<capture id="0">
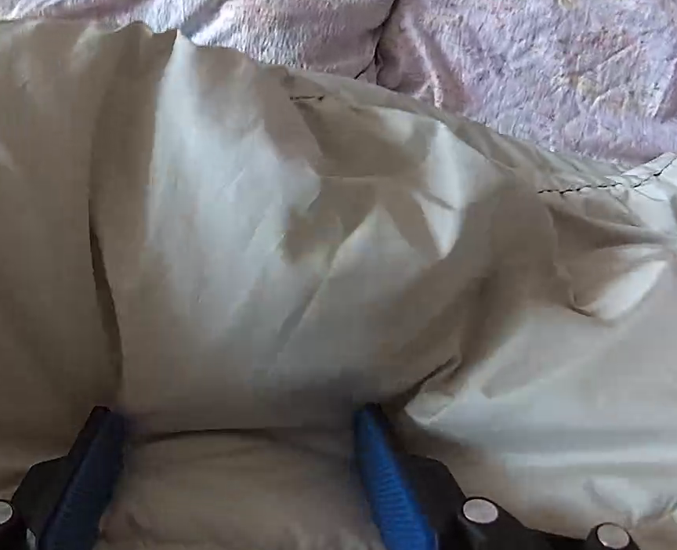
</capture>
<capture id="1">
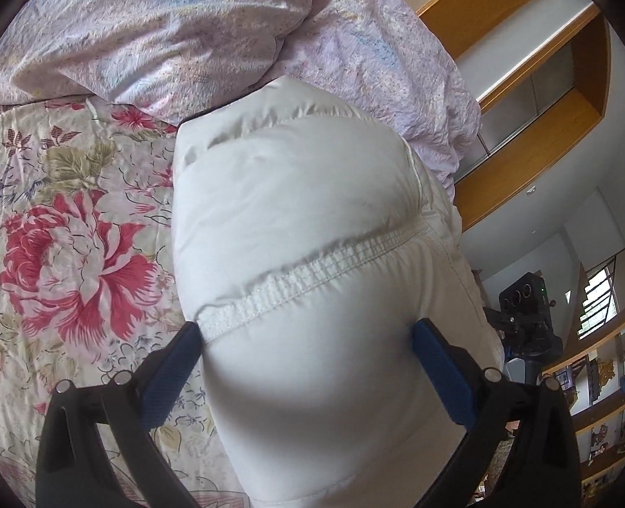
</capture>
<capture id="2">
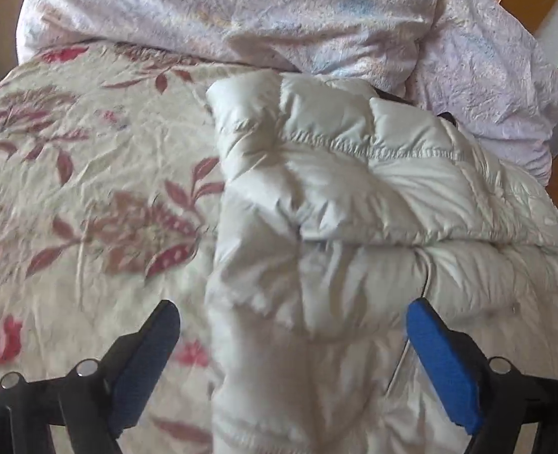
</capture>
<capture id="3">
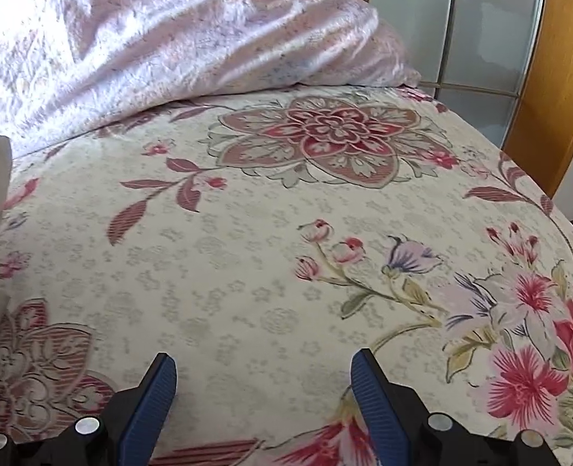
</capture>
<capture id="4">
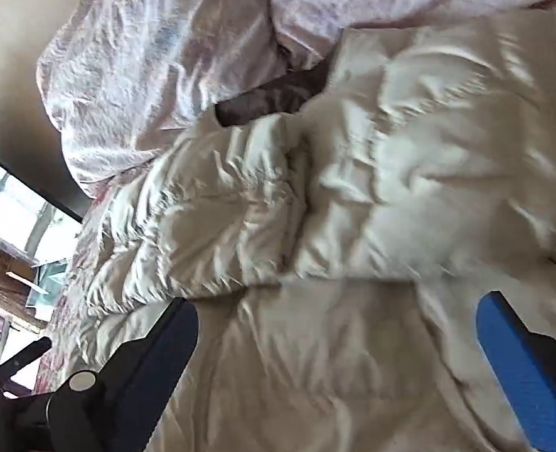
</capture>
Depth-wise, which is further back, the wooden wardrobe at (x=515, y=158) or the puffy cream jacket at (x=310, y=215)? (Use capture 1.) wooden wardrobe
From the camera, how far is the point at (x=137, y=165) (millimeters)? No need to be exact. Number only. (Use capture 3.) 230
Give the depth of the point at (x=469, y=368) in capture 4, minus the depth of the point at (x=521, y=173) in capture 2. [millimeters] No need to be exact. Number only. -226
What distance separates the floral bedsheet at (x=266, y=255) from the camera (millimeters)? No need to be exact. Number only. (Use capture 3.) 168
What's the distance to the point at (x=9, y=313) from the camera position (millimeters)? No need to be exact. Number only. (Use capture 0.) 89
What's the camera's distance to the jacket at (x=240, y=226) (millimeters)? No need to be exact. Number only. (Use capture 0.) 98
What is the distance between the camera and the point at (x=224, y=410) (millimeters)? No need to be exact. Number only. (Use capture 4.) 234
